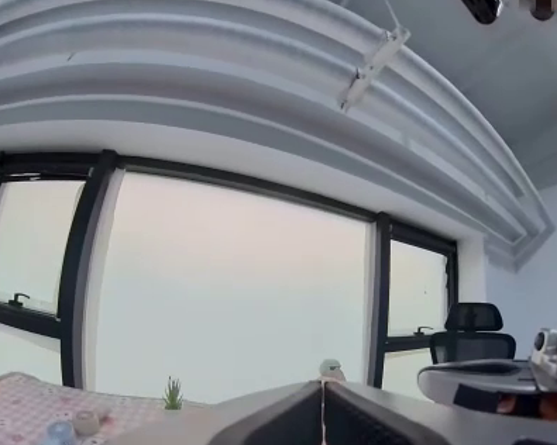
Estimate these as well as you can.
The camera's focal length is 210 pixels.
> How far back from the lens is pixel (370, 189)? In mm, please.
1146 mm
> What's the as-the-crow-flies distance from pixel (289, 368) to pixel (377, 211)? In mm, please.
1153 mm
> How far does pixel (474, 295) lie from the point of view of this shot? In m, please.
1.219 m
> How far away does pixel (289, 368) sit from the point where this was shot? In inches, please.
38.5 in
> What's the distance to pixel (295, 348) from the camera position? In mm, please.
1024 mm
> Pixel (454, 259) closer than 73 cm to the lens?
no
